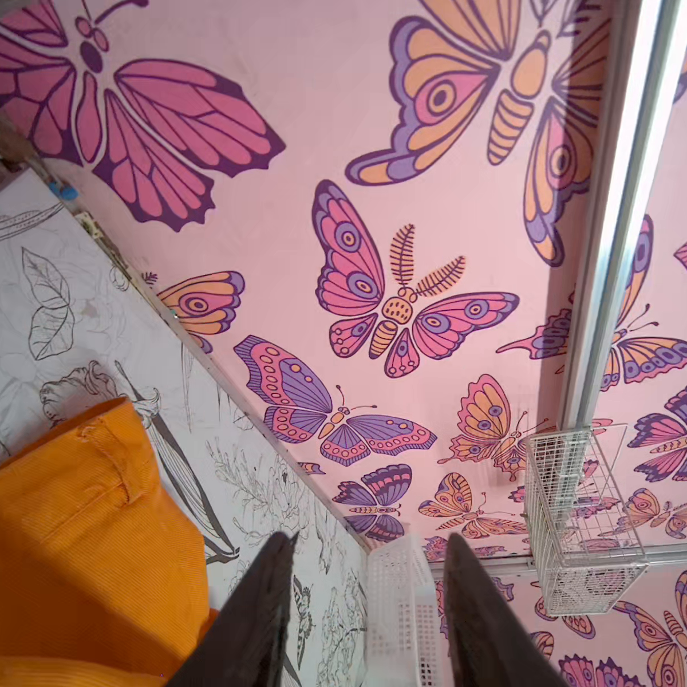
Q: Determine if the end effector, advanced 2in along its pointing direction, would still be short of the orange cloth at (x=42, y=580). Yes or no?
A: yes
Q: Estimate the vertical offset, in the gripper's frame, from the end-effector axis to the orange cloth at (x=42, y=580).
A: down 4.2in
